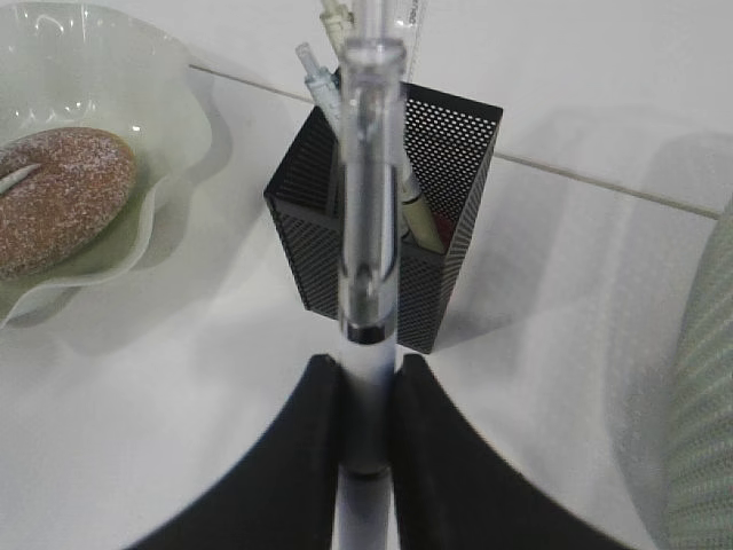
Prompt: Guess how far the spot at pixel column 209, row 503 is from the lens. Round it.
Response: Roughly 0.07 metres.

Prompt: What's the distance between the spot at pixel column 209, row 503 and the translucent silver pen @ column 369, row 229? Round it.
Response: 0.04 metres

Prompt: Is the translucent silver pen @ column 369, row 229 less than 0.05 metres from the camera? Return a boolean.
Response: false

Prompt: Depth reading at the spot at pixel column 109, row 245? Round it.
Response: It's about 0.32 metres away.

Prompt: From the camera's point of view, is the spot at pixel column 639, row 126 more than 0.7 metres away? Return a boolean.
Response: false

